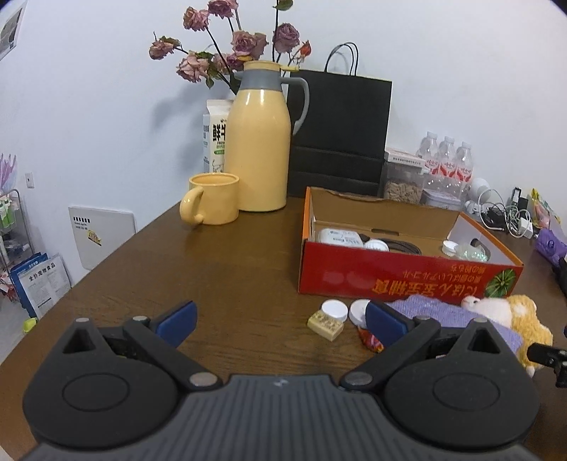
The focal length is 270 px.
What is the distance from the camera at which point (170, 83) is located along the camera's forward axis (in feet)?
2.212

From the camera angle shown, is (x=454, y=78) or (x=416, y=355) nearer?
(x=416, y=355)

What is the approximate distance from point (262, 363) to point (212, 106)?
21.76 inches

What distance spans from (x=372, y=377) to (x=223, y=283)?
0.273 m

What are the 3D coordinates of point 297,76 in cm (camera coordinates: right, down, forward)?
(3.7, -38.8, 55.5)

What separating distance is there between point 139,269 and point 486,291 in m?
0.475

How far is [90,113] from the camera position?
0.731 m

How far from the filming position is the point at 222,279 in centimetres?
32.3

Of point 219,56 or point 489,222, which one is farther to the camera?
point 489,222

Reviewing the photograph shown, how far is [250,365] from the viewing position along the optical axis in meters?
0.209

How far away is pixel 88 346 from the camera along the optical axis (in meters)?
0.072

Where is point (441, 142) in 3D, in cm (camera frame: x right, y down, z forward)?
(47.0, -27.7, 64.1)

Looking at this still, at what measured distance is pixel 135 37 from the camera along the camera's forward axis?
602 millimetres

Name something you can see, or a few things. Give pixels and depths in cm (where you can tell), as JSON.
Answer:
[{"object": "small beige block", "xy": [325, 325], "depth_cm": 24.5}, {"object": "purple knitted cloth", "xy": [436, 310], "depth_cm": 22.5}, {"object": "yellow jug", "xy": [259, 142], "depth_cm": 48.1}, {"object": "red cardboard box", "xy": [408, 277], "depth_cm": 27.7}, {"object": "yellow-and-white plush toy", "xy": [510, 316]}, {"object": "red wrapper", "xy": [370, 341]}]

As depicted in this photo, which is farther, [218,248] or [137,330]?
[218,248]

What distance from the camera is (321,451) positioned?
0.121ft

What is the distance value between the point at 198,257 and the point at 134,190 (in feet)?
2.178

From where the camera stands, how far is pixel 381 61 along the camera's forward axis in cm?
58.1
